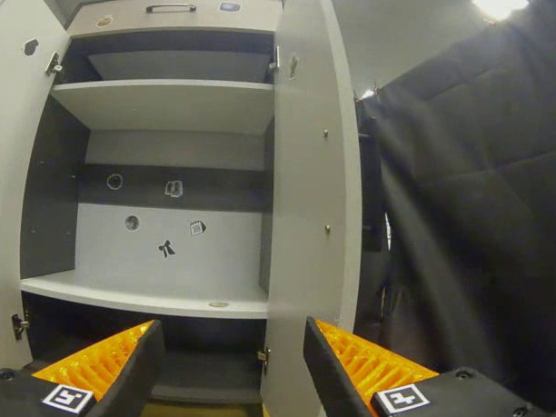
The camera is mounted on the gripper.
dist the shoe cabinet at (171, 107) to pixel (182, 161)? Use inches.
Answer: 7.0
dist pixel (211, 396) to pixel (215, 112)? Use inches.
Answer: 26.5
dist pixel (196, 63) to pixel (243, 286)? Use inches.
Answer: 26.0
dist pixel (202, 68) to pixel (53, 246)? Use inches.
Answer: 25.2
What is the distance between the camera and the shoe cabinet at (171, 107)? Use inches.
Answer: 23.1
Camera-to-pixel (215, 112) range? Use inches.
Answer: 24.8
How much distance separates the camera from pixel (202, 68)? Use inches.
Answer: 27.0
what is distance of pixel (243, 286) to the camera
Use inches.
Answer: 26.4
